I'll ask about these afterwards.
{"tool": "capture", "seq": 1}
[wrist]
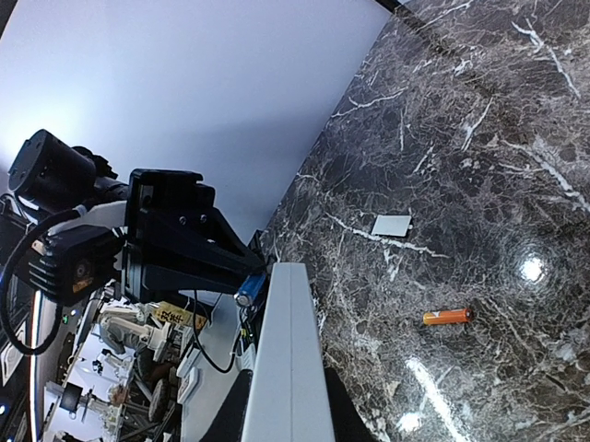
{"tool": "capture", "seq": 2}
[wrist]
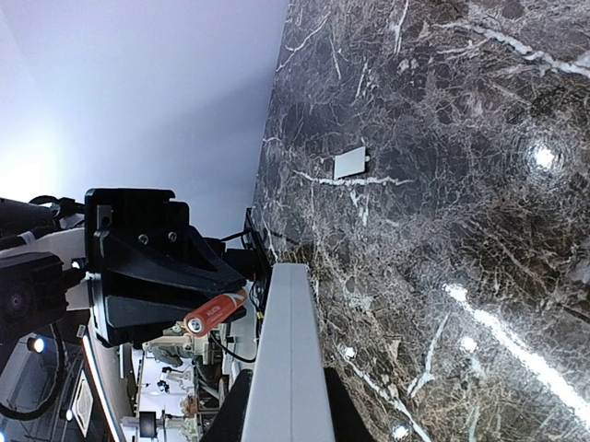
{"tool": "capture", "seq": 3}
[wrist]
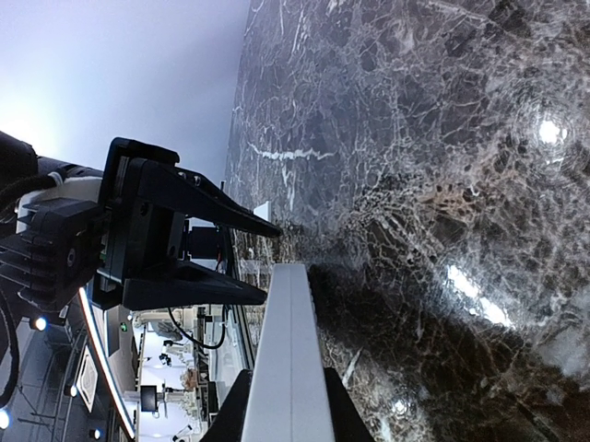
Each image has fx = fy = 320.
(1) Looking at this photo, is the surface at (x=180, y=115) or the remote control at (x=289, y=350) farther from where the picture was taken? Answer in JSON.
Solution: {"answer": "surface at (x=180, y=115)"}
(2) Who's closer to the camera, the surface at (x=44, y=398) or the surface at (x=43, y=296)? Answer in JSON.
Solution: {"answer": "surface at (x=43, y=296)"}
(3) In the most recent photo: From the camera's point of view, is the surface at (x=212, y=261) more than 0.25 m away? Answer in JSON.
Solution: {"answer": true}
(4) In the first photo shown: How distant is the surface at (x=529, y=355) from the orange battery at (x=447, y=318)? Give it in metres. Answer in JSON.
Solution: {"answer_m": 0.076}
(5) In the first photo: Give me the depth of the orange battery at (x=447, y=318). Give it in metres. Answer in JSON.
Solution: {"answer_m": 0.217}
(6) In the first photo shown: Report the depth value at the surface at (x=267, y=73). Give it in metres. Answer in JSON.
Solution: {"answer_m": 0.698}
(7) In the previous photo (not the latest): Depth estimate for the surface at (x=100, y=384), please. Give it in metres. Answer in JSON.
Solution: {"answer_m": 4.542}
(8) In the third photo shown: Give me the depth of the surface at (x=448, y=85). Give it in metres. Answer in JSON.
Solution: {"answer_m": 0.081}
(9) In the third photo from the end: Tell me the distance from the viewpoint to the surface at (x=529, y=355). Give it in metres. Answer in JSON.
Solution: {"answer_m": 0.148}
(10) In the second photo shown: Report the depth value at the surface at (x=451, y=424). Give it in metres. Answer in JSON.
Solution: {"answer_m": 0.147}
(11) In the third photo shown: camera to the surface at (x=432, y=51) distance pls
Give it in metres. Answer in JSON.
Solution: {"answer_m": 0.086}
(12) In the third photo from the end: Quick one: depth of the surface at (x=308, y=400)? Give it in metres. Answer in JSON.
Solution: {"answer_m": 0.065}
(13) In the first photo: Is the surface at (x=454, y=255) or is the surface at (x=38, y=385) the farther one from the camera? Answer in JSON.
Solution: {"answer": "surface at (x=38, y=385)"}
